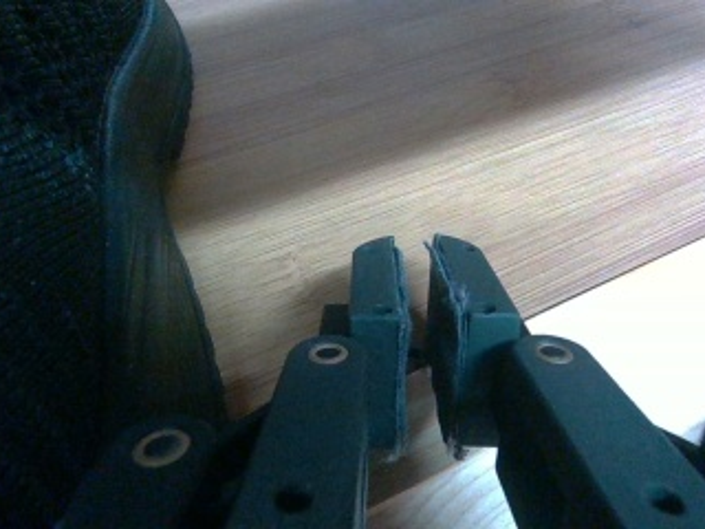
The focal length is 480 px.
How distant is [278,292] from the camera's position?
114mm

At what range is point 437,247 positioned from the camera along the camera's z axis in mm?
92

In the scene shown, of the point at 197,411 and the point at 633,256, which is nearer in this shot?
the point at 197,411

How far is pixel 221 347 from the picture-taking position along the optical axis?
0.351 feet

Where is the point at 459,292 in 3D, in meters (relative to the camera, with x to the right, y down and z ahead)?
(0.017, 0.004, 0.077)

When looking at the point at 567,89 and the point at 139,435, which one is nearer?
the point at 139,435

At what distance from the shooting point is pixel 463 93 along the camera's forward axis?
150mm

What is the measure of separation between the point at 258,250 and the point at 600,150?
0.102 m

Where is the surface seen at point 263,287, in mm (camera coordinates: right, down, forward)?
(-21, 6, 115)

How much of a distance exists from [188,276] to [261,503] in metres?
0.077

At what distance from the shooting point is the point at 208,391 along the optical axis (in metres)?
0.089

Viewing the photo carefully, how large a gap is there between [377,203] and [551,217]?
0.151ft

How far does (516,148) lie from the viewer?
137 mm

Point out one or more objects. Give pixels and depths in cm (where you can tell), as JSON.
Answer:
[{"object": "dark knit shoe", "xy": [9, 241]}, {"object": "shelf board", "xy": [516, 133], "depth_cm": 14.1}]

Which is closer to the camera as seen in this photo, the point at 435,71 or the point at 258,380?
the point at 258,380

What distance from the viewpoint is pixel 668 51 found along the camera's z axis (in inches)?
6.33

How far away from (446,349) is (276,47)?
5.14 inches

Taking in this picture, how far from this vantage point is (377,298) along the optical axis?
0.078 metres
